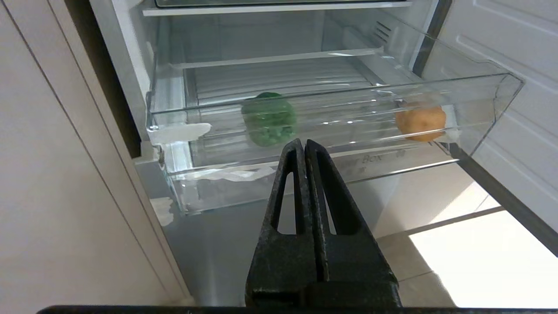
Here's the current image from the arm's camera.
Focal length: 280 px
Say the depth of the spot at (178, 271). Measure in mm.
583mm.
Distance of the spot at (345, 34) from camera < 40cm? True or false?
False.
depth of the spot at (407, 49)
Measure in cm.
47.9cm.
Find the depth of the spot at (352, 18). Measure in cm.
54.9cm.
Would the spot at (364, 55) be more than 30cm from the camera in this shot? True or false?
True.
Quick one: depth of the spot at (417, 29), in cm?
46.3cm.
